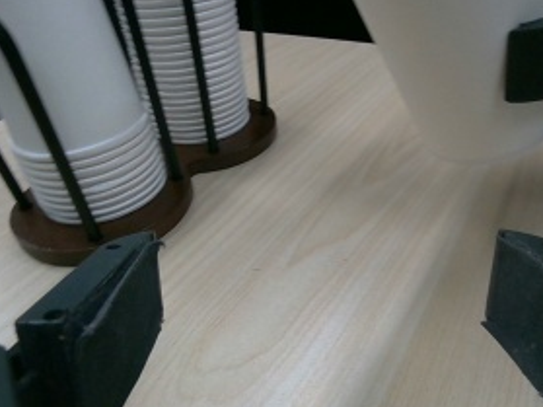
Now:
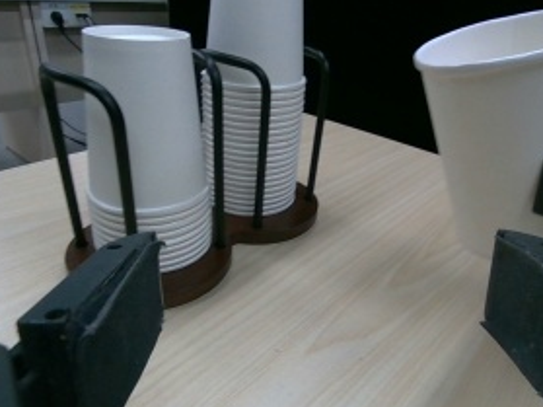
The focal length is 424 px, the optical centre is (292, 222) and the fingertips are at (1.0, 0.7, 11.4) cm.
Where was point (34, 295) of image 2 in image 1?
out of view
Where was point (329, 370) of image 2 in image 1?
[314, 277]
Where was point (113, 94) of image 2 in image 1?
out of view
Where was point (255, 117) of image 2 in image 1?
[181, 27]
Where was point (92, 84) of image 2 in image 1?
out of view
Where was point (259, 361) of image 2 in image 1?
[240, 283]
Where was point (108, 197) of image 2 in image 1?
[30, 144]
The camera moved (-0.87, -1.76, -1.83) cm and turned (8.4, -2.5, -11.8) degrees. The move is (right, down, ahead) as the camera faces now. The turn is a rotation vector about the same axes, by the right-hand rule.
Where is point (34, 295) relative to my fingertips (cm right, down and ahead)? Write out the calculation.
Match in image 1: out of view, so can't triangulate
Depth by eye ~ 25.1 cm
Right of the camera = (x - centre x) * depth / focal length = (34 - 292) * 25.1 / 424 = -15.3 cm
Down from the camera = (y - centre y) * depth / focal length = (295 - 222) * 25.1 / 424 = 4.3 cm
From the fingertips = (right, down, depth) - fingertips = (-15.3, 4.3, 25.1) - (1.0, 0.7, 11.4) = (-16.3, 3.6, 13.7) cm
Between the fingers? no
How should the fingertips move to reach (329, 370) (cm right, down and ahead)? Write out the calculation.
Match in image 1: (314, 277)
Lens distortion: small
Corrected for the turn = (314, 277) rotated by (-8.4, 2.5, 11.8) degrees = (315, 347)
Disparity in y = 347 - 370 = -23 px
Pixels from centre = 347 - 222 = 125 px
Depth = (focal length * move down - pixels from centre * move ahead) / disparity = (424 * (-1.76) - 125 * (-1.83)) / (-23) = (-746.24 - (-228.75)) / (-23) = -517.49 / (-23) = 22.5 cm
Right of the camera = (x - centre x) * depth / focal length = (329 - 292) * 22.5 / 424 = 2.0 cm
Down from the camera = (y - centre y) * depth / focal length = (370 - 222) * 22.5 / 424 = 7.9 cm
From the fingertips = (right, down, depth) - fingertips = (2.0, 7.9, 22.5) - (1.0, 0.7, 11.4) = (1.0, 7.2, 11.1) cm
Between the fingers? no
